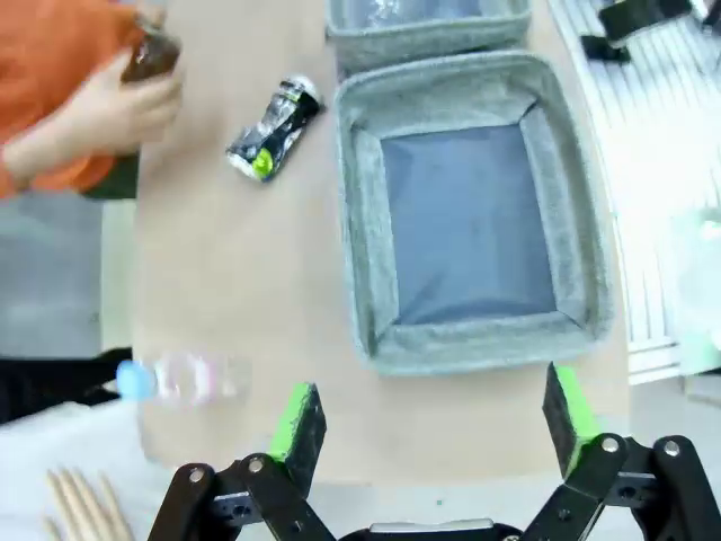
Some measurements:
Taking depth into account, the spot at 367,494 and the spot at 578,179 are 1.224 m apart.
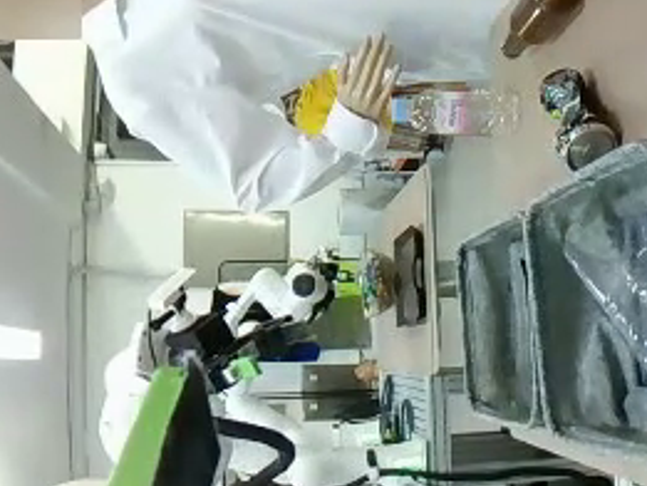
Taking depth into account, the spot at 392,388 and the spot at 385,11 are 1.889 m apart.
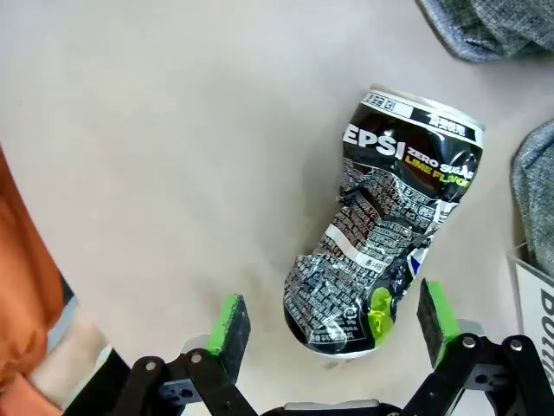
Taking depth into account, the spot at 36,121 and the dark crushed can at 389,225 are 0.244 m apart.
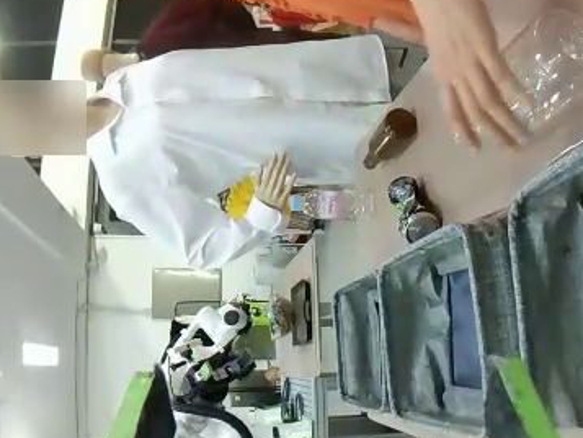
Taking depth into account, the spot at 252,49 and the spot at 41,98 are 0.572 m apart.
